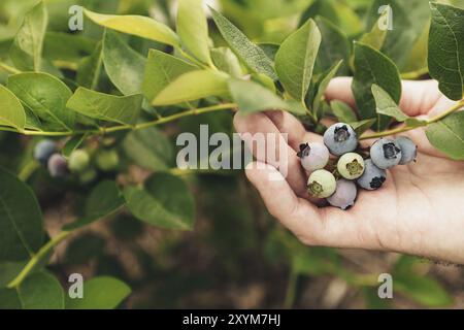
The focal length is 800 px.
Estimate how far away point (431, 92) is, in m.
0.430
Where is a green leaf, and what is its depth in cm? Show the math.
Location: (136, 27)
Edges: (86, 13), (177, 37)
Size in the image = √((177 − 86)² + (37 − 13)²) = 94 px
True size ≈ 4.0 cm
Depth = focal length × true size / size in the image = 800 × 4.0 / 94 = 34.0 cm
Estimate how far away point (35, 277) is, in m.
0.427
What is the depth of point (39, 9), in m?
0.393
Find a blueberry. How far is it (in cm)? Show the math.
Location: (340, 139)
Edges: (324, 135), (357, 142)
Size in the image = √((357 − 324)² + (142 − 135)²) = 34 px
True size ≈ 1.5 cm
Depth = focal length × true size / size in the image = 800 × 1.5 / 34 = 35.3 cm
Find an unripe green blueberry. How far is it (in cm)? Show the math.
Location: (351, 166)
Edges: (337, 163), (363, 168)
Size in the image = √((363 − 337)² + (168 − 163)²) = 26 px
True size ≈ 1.2 cm
Depth = focal length × true size / size in the image = 800 × 1.2 / 26 = 36.9 cm
